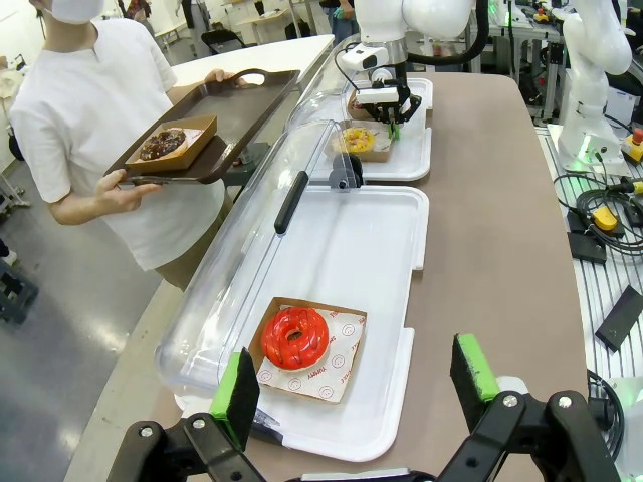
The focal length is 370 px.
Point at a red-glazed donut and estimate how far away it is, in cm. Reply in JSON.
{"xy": [291, 351], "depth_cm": 45.4}
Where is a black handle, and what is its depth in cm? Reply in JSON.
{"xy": [282, 221], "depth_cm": 37.9}
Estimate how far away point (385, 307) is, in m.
0.509
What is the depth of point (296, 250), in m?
0.614
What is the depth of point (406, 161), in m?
0.710
